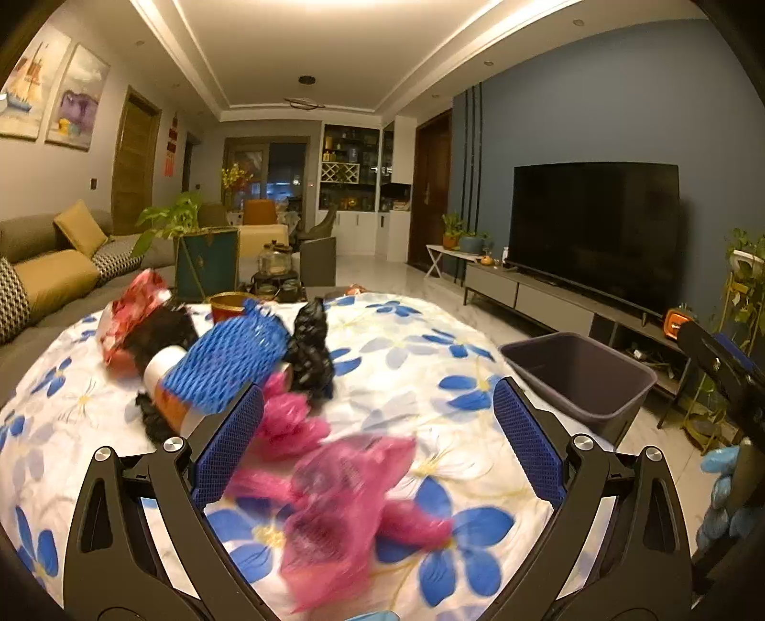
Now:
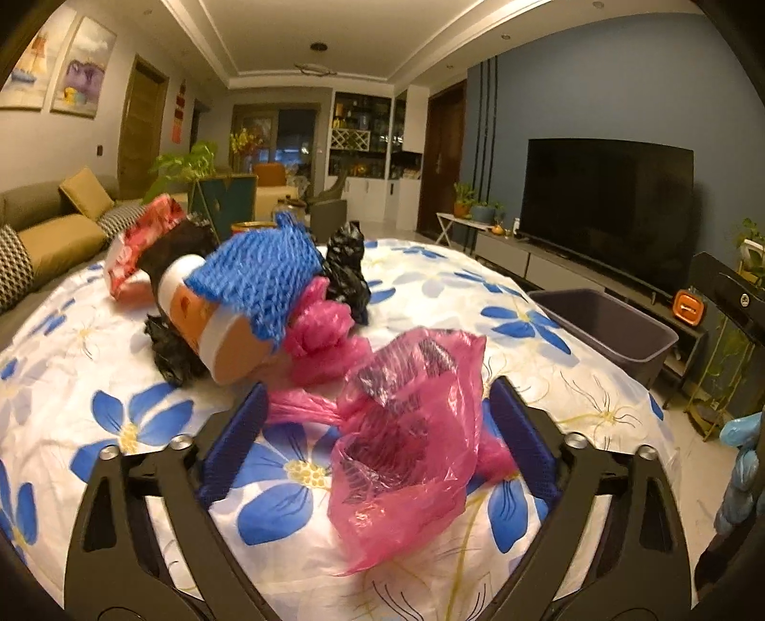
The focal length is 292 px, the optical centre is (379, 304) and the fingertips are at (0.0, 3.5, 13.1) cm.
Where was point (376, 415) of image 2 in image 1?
[311, 506]
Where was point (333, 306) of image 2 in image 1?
[288, 400]
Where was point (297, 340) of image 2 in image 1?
[259, 429]
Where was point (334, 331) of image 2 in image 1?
[289, 422]
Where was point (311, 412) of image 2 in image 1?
[270, 491]
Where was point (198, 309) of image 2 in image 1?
[175, 404]
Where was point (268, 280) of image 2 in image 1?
[231, 382]
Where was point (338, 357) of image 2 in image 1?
[296, 442]
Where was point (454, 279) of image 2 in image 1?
[420, 344]
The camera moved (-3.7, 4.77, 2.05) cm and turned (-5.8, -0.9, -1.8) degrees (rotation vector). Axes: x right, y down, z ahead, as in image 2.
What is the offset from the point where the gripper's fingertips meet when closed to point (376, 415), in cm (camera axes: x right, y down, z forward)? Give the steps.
In image 1: (311, 506)
Lens distortion: too large to triangulate
Depth: about 11.5 cm
Right of the camera: about -0.1 cm
Down from the camera: about 4.6 cm
From the fingertips = (right, down, depth) - fingertips = (-0.1, 4.6, 11.5) - (0.0, 3.5, 13.1) = (-0.1, 1.1, -1.6) cm
Would the fingertips close on that exact spot? yes
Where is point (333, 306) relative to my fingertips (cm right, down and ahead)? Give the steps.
In image 1: (288, 400)
Lens distortion: too large to triangulate
Depth: about 20.0 cm
Right of the camera = (x - centre x) * depth / focal length = (333 - 379) * 20.0 / 292 = -3.2 cm
Down from the camera = (y - centre y) * depth / focal length = (306 - 304) * 20.0 / 292 = 0.1 cm
From the fingertips = (right, down, depth) - fingertips = (-3.2, 0.1, 20.0) - (0.0, 3.5, 13.1) = (-3.2, -3.4, 6.9) cm
Would the fingertips close on that exact spot? no
